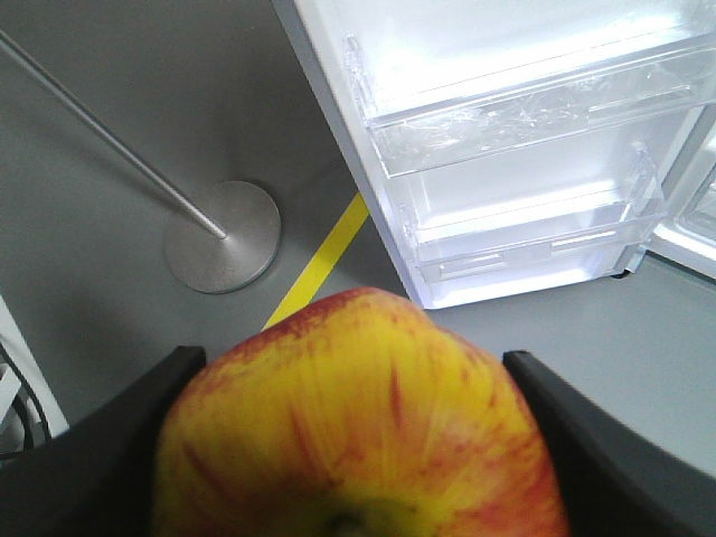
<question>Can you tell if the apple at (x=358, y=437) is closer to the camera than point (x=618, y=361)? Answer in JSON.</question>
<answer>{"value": true}</answer>
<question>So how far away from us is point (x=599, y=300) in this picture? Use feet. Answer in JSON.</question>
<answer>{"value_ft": 3.5}</answer>
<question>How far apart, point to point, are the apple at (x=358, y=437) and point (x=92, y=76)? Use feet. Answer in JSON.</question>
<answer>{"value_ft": 6.0}</answer>
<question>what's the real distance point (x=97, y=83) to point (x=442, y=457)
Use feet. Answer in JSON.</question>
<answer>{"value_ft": 5.9}</answer>
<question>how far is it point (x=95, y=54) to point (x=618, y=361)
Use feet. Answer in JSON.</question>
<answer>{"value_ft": 5.4}</answer>
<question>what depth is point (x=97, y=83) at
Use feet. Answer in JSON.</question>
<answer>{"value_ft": 5.4}</answer>
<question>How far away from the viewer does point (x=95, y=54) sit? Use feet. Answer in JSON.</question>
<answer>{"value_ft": 5.5}</answer>
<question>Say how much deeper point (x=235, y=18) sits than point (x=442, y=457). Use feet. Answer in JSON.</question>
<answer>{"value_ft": 4.9}</answer>
